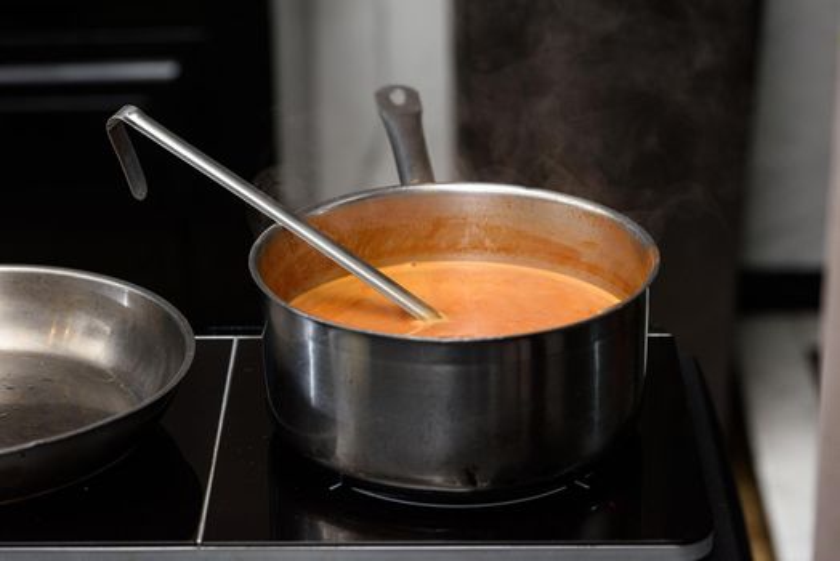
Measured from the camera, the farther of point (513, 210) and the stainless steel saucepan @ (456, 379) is point (513, 210).
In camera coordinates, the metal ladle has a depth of 1.35 m.
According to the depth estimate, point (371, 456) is 1.30 m from the camera.
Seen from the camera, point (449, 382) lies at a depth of 1.26 m.
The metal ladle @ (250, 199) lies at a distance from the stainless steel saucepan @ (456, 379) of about 0.18 m.
